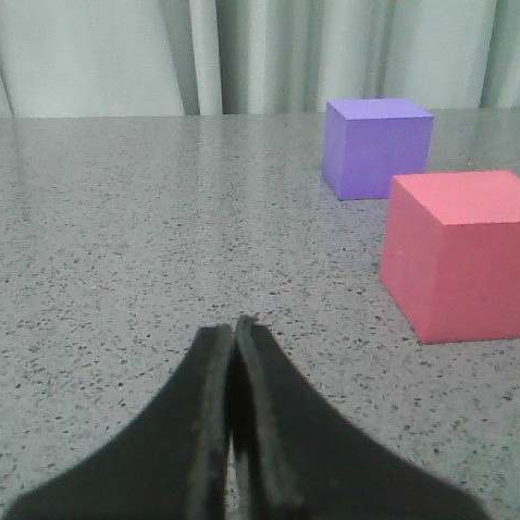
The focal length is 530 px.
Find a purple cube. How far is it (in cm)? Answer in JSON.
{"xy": [376, 138], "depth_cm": 36.8}
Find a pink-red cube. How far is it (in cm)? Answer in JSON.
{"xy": [481, 247], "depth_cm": 22.0}
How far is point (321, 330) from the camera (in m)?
0.249
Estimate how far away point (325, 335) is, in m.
0.245
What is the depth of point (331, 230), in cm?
34.5
